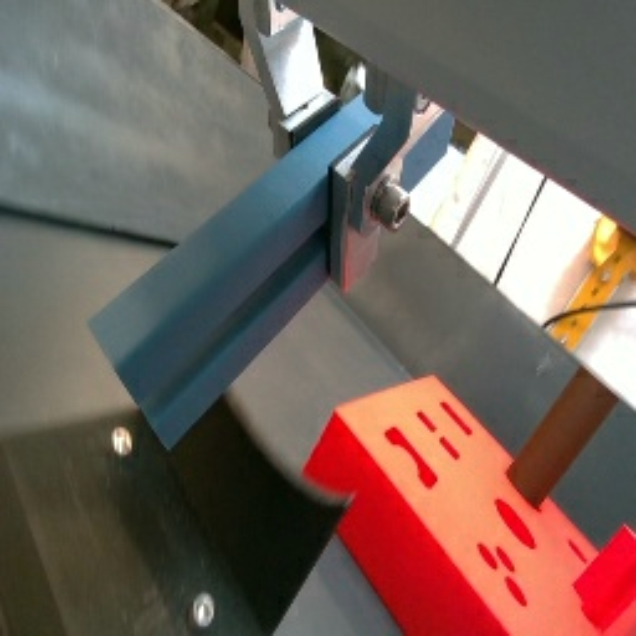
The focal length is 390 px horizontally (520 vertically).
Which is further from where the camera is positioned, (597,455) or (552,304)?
(552,304)

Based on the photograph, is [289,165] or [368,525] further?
[368,525]

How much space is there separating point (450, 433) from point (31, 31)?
437 millimetres

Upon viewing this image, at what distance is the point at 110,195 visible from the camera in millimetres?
350

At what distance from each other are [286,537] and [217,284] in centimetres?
10.6

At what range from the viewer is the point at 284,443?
0.294 m

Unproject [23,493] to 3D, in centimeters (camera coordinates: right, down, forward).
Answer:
(-11.8, 5.4, 15.8)

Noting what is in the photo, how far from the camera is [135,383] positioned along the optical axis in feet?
0.309

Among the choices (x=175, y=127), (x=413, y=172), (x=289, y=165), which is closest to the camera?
(x=289, y=165)

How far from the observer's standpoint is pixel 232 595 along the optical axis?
0.180 meters

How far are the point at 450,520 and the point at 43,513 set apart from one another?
22.2 centimetres

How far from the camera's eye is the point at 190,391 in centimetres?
11.1

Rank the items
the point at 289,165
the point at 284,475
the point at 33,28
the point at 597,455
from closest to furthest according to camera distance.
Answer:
the point at 289,165 → the point at 284,475 → the point at 33,28 → the point at 597,455

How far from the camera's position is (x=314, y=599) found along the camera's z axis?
0.214 m

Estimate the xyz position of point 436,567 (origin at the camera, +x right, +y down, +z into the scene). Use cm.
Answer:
(7.3, 10.9, 22.3)

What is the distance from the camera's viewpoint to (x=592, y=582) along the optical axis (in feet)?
0.889

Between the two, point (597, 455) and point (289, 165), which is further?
point (597, 455)

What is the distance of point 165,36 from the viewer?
427 millimetres

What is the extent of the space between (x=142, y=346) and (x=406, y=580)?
206mm

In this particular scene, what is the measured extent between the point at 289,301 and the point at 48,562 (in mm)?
121

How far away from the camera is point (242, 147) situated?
0.513 m

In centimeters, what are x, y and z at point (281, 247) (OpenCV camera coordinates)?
(-0.8, -1.6, 11.4)

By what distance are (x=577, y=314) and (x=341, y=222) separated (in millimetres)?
538
